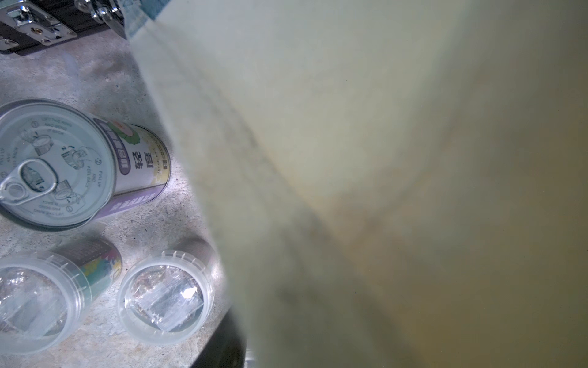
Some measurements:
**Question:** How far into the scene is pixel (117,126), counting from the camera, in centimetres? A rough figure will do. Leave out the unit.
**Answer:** 15

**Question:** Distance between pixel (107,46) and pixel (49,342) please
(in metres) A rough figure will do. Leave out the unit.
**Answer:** 0.23

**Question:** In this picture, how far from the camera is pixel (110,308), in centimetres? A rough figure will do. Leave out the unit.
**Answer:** 22

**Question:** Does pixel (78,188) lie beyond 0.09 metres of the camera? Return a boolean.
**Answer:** True

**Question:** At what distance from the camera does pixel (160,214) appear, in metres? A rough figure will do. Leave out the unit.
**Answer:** 0.21

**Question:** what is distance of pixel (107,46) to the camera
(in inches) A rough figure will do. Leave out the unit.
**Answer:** 7

